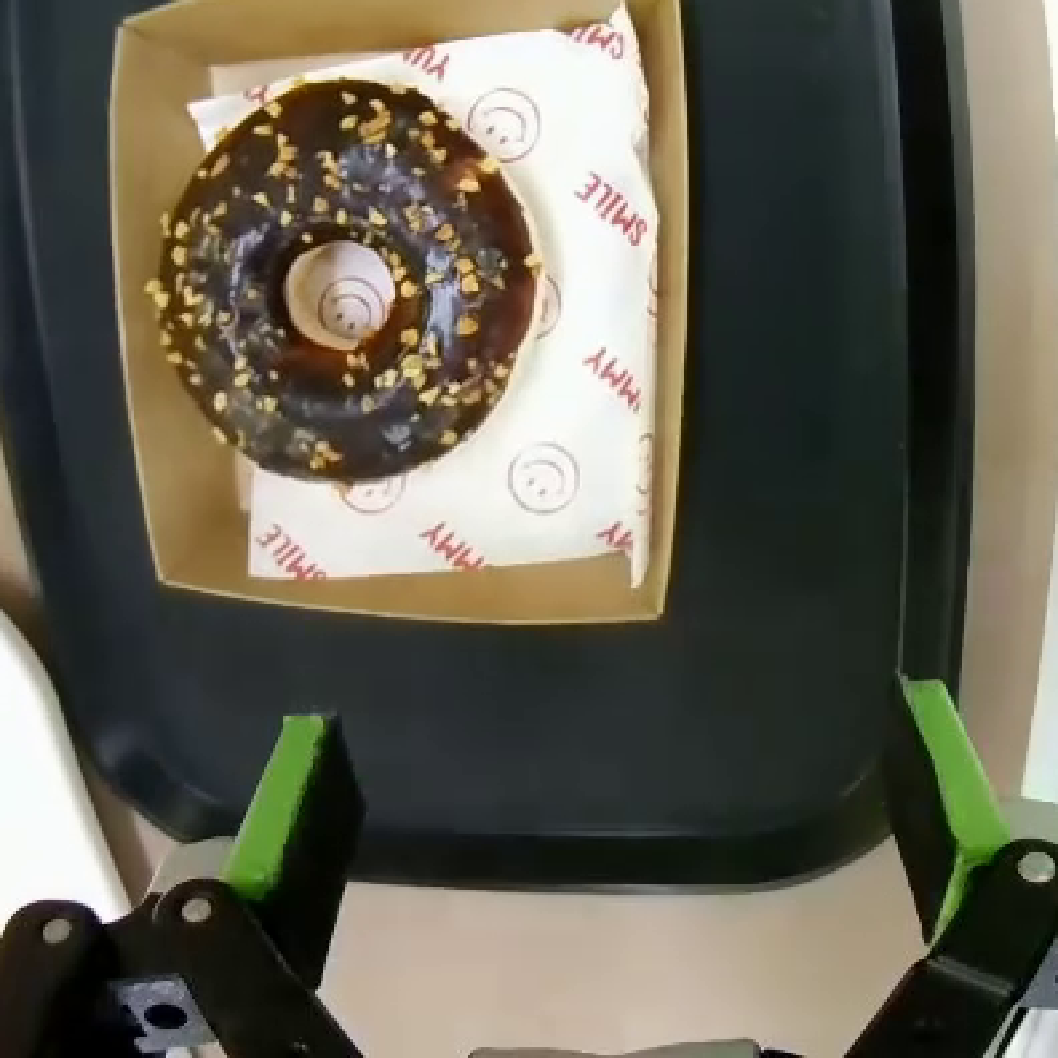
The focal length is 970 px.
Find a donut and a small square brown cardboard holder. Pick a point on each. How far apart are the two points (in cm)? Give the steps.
Donut: pixel (345, 161), depth ≈ 20.5 cm
Small square brown cardboard holder: pixel (394, 4), depth ≈ 20.8 cm
Offset in the image plane ≈ 4.1 cm
Depth offset = 20.8 - 20.5 = 0.3 cm
Distance = √(offset in the image plane² + depth offset²) = √(4.1² + 0.3²) = 4.1 cm
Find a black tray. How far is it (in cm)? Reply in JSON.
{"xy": [690, 749], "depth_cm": 26.2}
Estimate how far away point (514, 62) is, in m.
0.217
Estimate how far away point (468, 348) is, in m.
0.214
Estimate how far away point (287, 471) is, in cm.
22.7
